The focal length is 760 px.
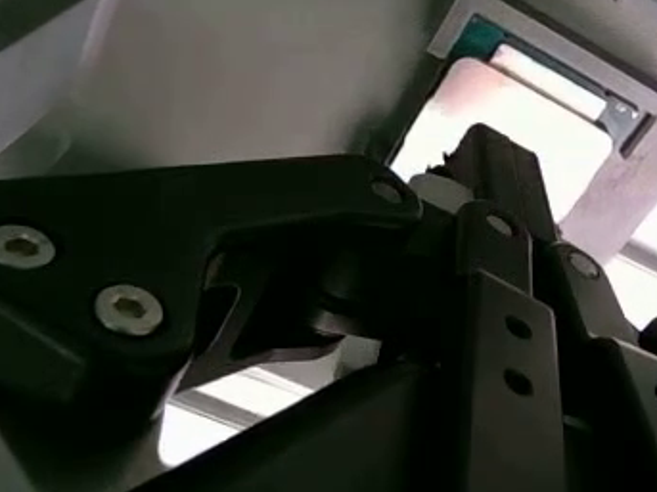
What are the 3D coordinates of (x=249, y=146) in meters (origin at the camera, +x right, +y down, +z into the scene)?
(-0.020, -0.026, 0.198)

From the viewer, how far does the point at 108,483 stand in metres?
0.07

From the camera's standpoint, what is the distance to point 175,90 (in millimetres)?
192

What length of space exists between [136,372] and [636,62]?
0.462ft

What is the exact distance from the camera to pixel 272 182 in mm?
108

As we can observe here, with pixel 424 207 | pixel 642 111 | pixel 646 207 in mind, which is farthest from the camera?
pixel 646 207

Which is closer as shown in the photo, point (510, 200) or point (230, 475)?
point (230, 475)

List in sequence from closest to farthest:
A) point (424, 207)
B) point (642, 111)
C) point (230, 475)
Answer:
point (230, 475), point (424, 207), point (642, 111)

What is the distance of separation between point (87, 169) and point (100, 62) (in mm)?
31

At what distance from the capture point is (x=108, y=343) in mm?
75

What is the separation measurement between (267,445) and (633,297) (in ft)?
0.56

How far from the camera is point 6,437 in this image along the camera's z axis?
0.07 meters

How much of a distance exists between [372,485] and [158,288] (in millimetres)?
30

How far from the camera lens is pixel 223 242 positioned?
0.314 feet

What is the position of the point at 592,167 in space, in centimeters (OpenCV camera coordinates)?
(6.1, -1.8, 17.0)

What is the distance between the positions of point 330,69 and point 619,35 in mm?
69

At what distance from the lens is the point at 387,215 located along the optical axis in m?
0.11

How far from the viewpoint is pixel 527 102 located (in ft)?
0.54

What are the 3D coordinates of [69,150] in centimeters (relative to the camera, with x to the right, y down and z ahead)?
(-6.6, -2.5, 20.6)

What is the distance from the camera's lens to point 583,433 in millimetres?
92

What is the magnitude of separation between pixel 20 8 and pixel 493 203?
0.331ft

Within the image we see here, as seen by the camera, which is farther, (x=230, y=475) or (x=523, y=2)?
(x=523, y=2)

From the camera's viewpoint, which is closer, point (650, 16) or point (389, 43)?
point (650, 16)
